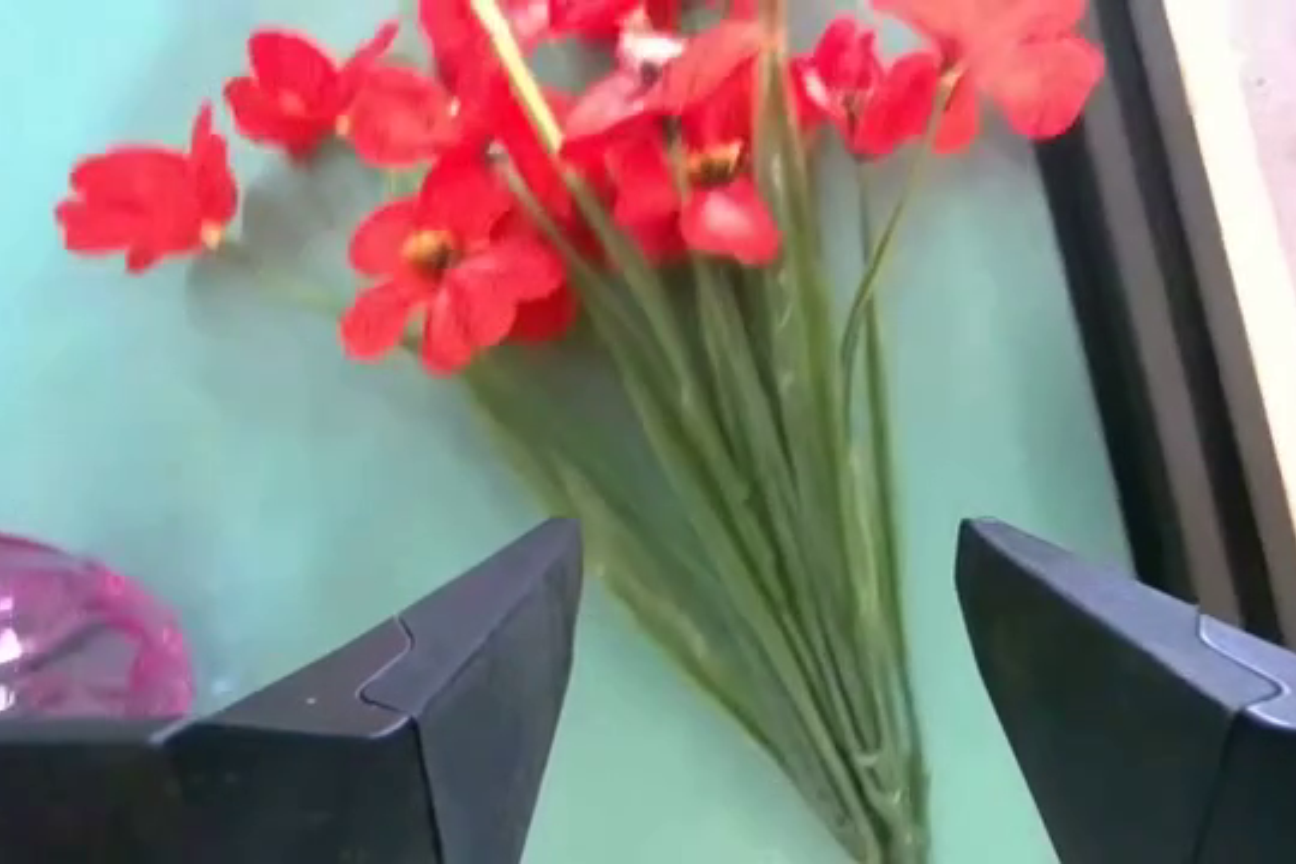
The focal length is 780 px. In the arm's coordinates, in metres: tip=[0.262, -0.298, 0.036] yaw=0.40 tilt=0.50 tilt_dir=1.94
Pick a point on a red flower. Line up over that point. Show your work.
Red flower: pixel (147, 207)
Going straight down, the gripper lands at: (772, 554)
Gap right in the picture ≈ -0.106 m
Gap up in the picture ≈ 0.058 m
Picture right, in the arm's axes = (cos(yaw), sin(yaw)) = (cos(0.40), sin(0.40)) = (0.921, 0.389)
Picture up, in the arm's axes = (-sin(yaw), cos(yaw)) = (-0.389, 0.921)
Move = gap right × picture right + gap up × picture up = -0.106 × (0.921, 0.389) + 0.058 × (-0.389, 0.921) = (-0.120, 0.012) m
New position = tip + move = (0.262, -0.298) + (-0.120, 0.012) = (0.142, -0.286) m
Length of the move = √((-0.120)² + 0.012²) = 0.121 m
Already lined up (within 0.02 m)? 0.121 ≥ 0.02, so no
